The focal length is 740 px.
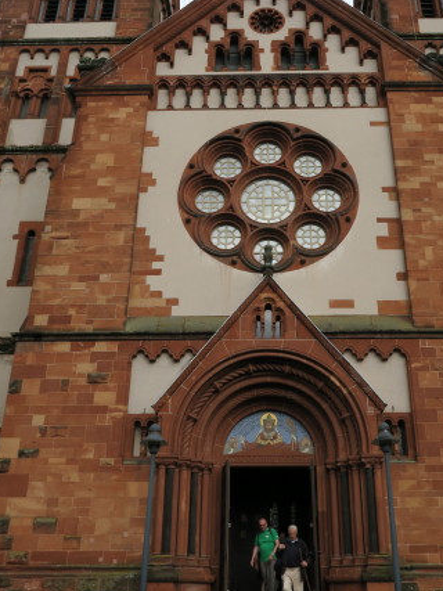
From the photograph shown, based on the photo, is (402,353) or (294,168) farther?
(294,168)

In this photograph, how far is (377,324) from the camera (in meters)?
14.8

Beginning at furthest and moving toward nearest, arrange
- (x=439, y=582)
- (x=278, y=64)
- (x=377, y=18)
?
(x=377, y=18) → (x=278, y=64) → (x=439, y=582)

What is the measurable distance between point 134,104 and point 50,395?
289 inches

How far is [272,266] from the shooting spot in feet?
50.3

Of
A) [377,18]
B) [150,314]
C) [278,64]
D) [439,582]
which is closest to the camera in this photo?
[439,582]

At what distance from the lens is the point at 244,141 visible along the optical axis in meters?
17.4

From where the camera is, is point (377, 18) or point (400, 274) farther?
point (377, 18)

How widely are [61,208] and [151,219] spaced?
1.99 metres

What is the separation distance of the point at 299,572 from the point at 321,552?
3.56 feet

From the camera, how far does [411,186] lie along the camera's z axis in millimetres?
16163

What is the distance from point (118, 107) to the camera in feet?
58.2

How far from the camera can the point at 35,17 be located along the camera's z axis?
23638 millimetres

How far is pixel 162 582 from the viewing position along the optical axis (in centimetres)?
1280

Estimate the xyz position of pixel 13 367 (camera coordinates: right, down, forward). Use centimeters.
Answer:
(-405, 139, 1477)

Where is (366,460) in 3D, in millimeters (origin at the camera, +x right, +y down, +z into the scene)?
(2599, 2945, 13379)

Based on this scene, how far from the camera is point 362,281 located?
15473 mm

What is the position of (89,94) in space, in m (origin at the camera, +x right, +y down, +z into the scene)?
(-3.22, -4.89, 17.87)

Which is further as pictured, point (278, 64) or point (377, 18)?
point (377, 18)

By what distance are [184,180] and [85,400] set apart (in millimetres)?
5551

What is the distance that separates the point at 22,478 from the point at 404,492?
22.7 ft

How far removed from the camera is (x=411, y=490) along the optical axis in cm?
1337

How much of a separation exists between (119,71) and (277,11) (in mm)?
4732
